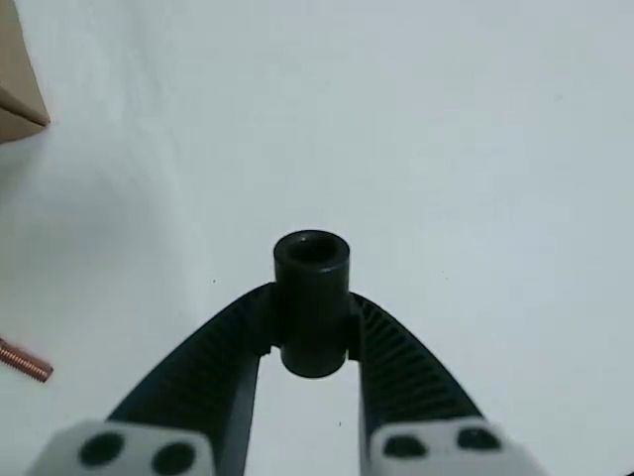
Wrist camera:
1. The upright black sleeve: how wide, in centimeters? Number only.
2.4
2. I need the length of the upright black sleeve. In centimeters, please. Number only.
4.4
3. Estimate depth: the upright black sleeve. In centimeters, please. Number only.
11.9
